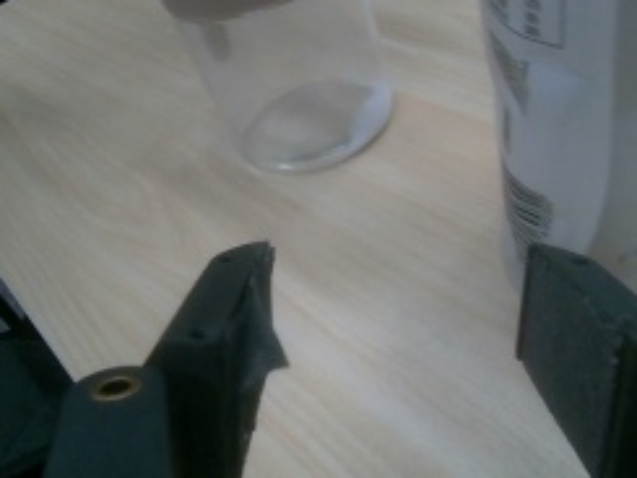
* **the white pouch seen at <599, 79> observed depth:** 11.1cm
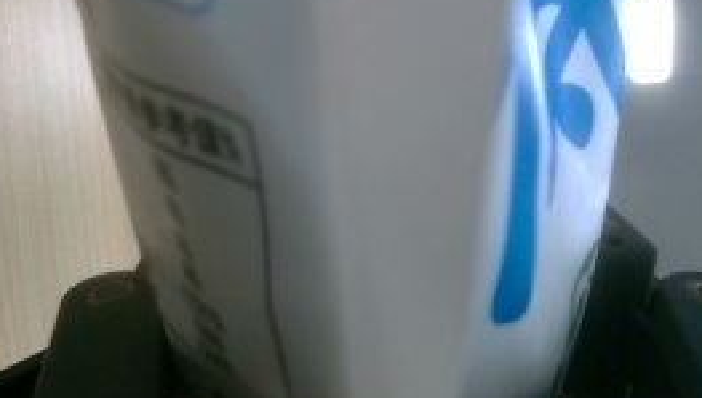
* **the carton seen at <345, 100> observed depth:** 4.7cm
